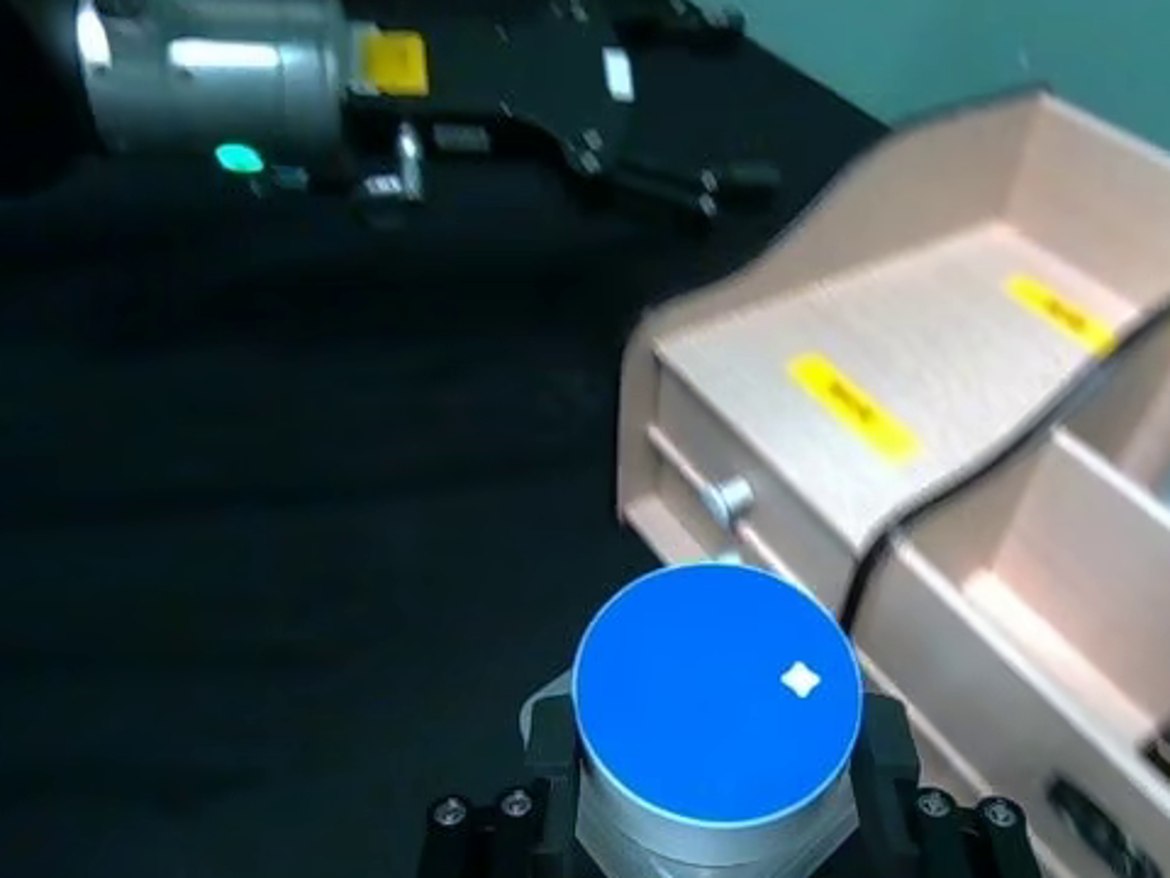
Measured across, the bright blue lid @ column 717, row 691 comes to 4.6 cm.
